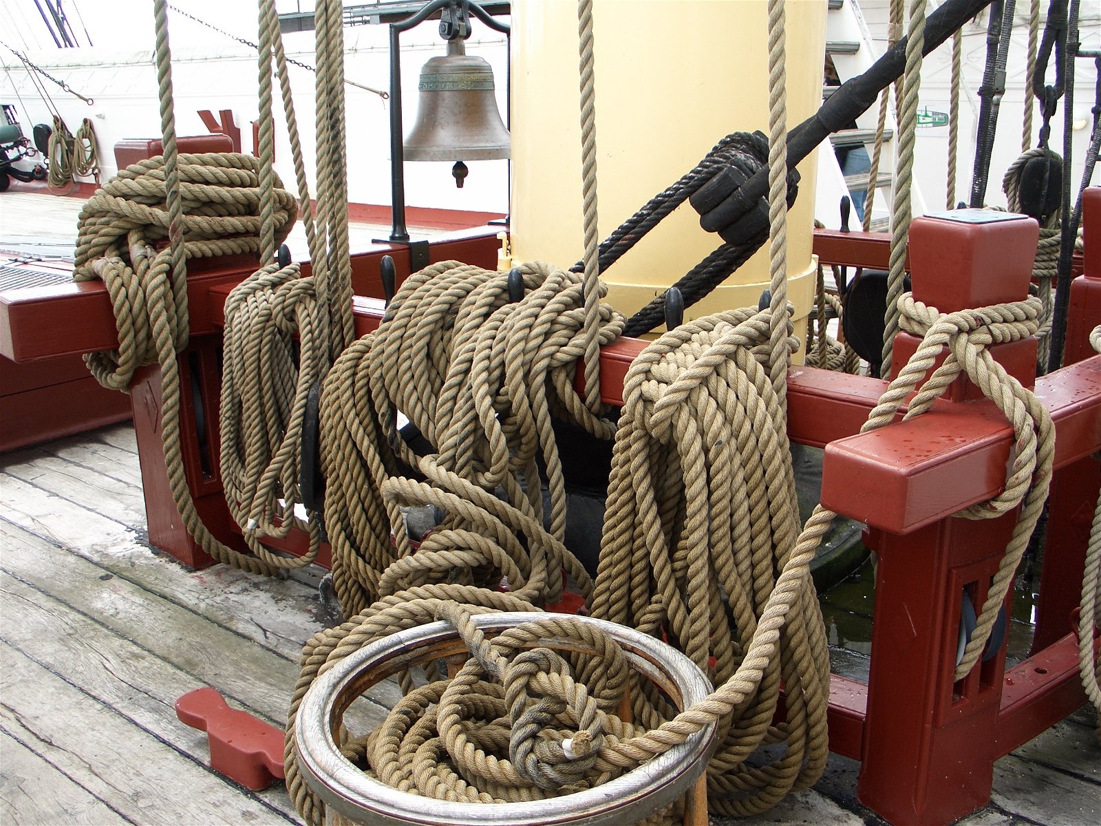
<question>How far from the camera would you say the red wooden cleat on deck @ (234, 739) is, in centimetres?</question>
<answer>approximately 297.9 cm</answer>
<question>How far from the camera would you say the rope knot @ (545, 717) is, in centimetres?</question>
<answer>approximately 238.3 cm</answer>
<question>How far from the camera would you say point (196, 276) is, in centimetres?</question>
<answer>approximately 369.5 cm</answer>
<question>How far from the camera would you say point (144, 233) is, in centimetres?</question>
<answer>approximately 364.3 cm</answer>
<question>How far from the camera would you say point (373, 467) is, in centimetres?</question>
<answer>approximately 319.9 cm</answer>
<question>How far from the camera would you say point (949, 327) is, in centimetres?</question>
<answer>approximately 252.9 cm</answer>
